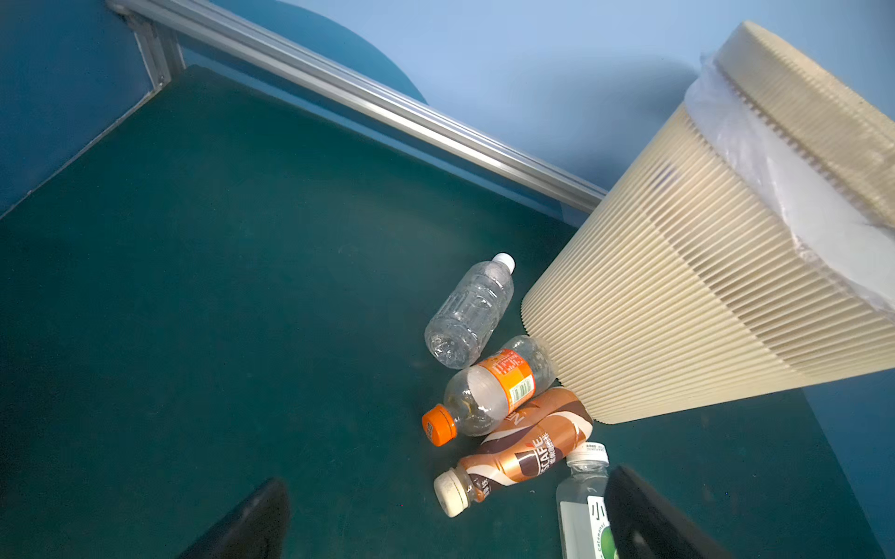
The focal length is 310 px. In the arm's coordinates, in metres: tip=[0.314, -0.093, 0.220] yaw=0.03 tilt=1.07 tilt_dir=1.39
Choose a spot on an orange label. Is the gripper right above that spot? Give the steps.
Orange label: pixel (505, 365)
Where the gripper would land: (347, 507)
Gap right in the image ~ 0.125 m
Gap up in the image ~ 0.108 m
Image right, in the arm's axes = (cos(yaw), sin(yaw)) = (cos(0.03), sin(0.03)) = (1.000, 0.030)
Image up, in the arm's axes = (-sin(yaw), cos(yaw)) = (-0.030, 1.000)
Move = gap right * image right + gap up * image up = 0.125 * (1.000, 0.030) + 0.108 * (-0.030, 1.000) = (0.122, 0.112) m
New position = tip + move = (0.314, -0.093) + (0.122, 0.112) = (0.436, 0.019) m
Distance to move = sqrt(0.122**2 + 0.112**2) = 0.166 m
Lined up (within 0.02 m)? 0.166 >= 0.02, so no
